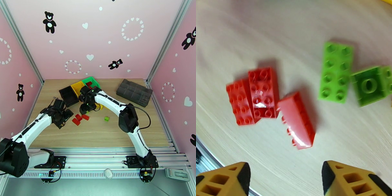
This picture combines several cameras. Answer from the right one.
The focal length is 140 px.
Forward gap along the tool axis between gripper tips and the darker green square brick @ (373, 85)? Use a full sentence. Along where the gripper points, the separation between its tips and the darker green square brick @ (373, 85) is 42 mm.
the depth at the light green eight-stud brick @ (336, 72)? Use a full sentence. From the lens, the light green eight-stud brick @ (336, 72) is about 131 mm away.
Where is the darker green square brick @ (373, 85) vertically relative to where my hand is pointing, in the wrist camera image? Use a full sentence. The tool-frame vertical offset from the gripper line to the darker green square brick @ (373, 85) comes out to 51 mm up.
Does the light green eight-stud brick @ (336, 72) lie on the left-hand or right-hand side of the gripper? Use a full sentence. In the photo, the light green eight-stud brick @ (336, 72) is found to the right of the gripper.
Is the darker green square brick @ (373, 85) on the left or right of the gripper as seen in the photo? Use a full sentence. With the gripper as reference, the darker green square brick @ (373, 85) sits to the right.
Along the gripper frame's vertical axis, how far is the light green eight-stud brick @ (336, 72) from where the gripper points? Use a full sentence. To bring the jaws onto the light green eight-stud brick @ (336, 72) vertically in the wrist view, the gripper should travel 51 mm up.
